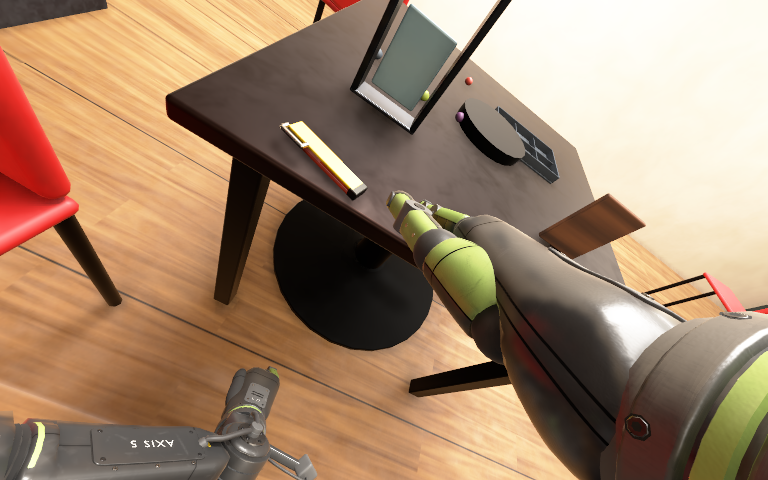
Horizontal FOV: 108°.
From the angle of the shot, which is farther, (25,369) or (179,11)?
(179,11)

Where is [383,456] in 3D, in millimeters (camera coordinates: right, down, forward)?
(-2, 702, 913)

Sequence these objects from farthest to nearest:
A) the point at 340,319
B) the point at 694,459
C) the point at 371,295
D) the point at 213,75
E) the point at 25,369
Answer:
the point at 371,295 → the point at 340,319 → the point at 25,369 → the point at 213,75 → the point at 694,459

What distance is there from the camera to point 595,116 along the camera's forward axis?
2605mm

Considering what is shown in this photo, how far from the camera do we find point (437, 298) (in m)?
1.368

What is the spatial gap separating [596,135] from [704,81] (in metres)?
0.734

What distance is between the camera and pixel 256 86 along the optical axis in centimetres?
39.1

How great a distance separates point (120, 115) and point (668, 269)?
5195mm

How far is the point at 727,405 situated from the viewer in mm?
43

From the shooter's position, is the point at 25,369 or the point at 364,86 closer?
the point at 364,86

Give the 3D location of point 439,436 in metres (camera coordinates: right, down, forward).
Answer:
(0.204, 0.723, 1.037)

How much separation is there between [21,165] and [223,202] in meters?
0.725

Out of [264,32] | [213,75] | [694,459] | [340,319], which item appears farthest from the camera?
[264,32]

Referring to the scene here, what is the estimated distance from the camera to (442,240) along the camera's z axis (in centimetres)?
12.2

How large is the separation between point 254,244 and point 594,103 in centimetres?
306.6

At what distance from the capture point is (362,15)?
709mm

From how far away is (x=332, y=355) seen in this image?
39.04 inches

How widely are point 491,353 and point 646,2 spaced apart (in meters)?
3.190

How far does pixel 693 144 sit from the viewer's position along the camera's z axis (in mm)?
2557

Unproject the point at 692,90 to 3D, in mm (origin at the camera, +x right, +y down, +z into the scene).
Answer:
(2512, -1218, 2296)

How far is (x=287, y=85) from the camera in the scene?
42.6cm

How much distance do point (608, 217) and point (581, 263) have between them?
0.483ft

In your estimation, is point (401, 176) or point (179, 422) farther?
point (179, 422)
